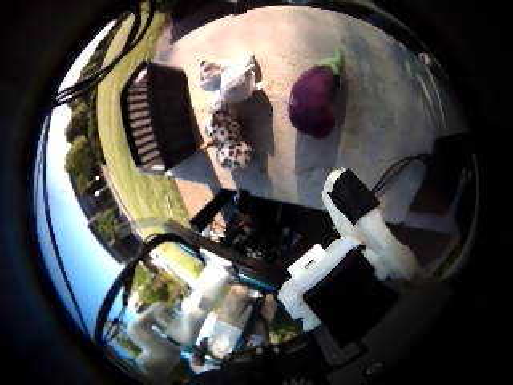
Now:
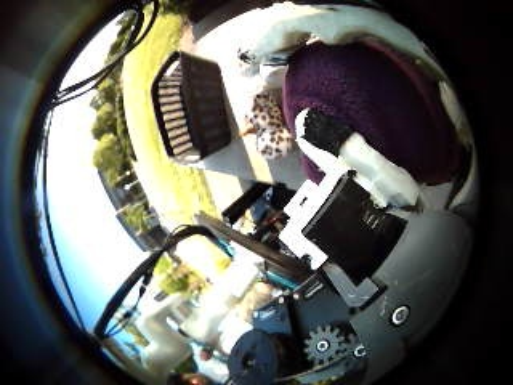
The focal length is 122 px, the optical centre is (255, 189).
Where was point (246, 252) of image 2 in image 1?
[218, 258]
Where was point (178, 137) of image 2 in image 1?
[146, 145]
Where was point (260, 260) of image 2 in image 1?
[231, 264]
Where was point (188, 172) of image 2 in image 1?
[157, 178]
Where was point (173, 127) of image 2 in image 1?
[141, 135]
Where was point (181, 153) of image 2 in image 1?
[149, 161]
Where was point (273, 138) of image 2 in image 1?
[231, 152]
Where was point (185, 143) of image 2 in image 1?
[152, 151]
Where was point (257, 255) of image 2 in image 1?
[229, 261]
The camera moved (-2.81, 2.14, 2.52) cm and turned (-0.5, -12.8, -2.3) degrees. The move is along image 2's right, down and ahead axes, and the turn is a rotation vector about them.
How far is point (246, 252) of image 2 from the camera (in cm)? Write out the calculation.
In image 1: (218, 258)
Lens distortion: too large to triangulate
Estimated depth: about 35.6 cm
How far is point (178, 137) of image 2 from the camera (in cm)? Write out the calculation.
In image 1: (146, 145)
Lens distortion: too large to triangulate
Estimated depth: about 48.0 cm
